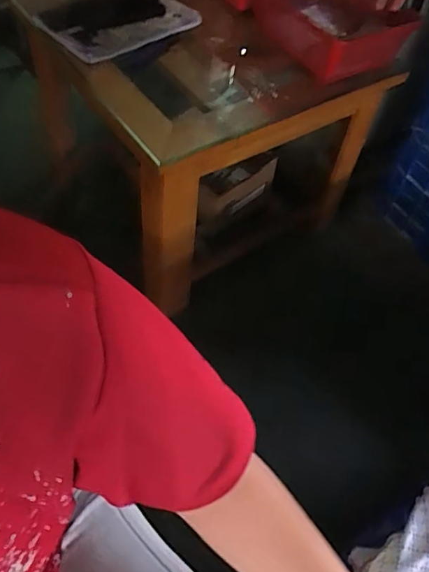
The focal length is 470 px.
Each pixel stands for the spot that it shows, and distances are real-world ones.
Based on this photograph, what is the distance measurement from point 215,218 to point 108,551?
70.6 centimetres

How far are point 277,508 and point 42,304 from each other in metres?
0.276

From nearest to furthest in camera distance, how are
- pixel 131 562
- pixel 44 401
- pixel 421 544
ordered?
1. pixel 44 401
2. pixel 131 562
3. pixel 421 544

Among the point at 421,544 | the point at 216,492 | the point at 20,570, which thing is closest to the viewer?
the point at 20,570

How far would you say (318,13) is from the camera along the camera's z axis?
86.2cm

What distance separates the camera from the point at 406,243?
1.012 meters

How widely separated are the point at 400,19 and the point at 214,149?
38.7 centimetres

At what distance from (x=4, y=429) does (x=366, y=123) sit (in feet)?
3.037

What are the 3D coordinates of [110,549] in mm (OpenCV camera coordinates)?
(-96, 243, 453)

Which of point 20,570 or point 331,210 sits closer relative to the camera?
point 20,570

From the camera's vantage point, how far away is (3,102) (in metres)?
1.206

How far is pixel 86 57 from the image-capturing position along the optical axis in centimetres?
74.6

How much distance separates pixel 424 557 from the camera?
0.485 m

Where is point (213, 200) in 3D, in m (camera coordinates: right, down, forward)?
(-0.002, -0.181, 0.991)

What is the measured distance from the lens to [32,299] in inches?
6.81

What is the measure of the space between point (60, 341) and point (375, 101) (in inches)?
33.85

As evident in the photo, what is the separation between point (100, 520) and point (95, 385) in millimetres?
343

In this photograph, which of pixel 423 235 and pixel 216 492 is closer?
pixel 216 492

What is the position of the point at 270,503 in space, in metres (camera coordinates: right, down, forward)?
(0.042, 0.164, 0.367)

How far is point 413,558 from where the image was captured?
19.11 inches

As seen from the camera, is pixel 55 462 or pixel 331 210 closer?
pixel 55 462

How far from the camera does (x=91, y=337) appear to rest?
0.619 ft

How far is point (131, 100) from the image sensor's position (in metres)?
0.718
